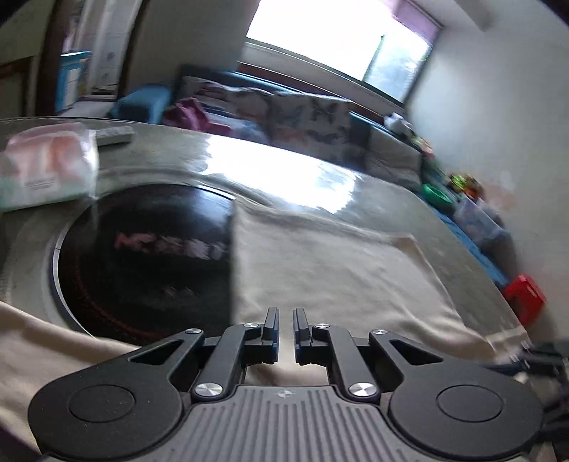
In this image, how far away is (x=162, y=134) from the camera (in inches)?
15.49

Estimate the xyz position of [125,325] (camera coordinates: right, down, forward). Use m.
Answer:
(-0.109, 0.051, 0.150)

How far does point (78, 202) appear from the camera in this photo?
0.208 metres

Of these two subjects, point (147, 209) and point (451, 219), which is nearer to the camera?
point (147, 209)

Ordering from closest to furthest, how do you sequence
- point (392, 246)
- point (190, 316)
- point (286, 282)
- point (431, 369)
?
1. point (431, 369)
2. point (190, 316)
3. point (286, 282)
4. point (392, 246)

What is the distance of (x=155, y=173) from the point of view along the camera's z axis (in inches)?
11.62

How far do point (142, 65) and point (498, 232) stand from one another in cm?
279.9

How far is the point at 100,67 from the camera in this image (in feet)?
7.669

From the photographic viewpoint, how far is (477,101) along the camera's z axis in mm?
1719

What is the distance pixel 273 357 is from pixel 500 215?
236.9 centimetres

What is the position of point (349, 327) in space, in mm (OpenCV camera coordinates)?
(54, 65, 214)

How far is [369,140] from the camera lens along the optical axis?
6.468 ft

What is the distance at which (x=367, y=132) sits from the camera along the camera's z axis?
1936mm

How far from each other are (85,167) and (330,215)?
0.313m

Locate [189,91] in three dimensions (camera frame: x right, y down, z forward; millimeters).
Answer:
(-601, -991, 1331)

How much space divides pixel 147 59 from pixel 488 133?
2816mm

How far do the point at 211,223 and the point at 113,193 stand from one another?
121mm

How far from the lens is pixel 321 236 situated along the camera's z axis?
1.012 ft

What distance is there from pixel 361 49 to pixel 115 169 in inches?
116.21

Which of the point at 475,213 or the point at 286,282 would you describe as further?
the point at 475,213

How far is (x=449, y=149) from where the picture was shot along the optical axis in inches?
83.72

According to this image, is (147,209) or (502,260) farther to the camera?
(502,260)

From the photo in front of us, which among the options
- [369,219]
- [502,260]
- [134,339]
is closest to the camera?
[134,339]
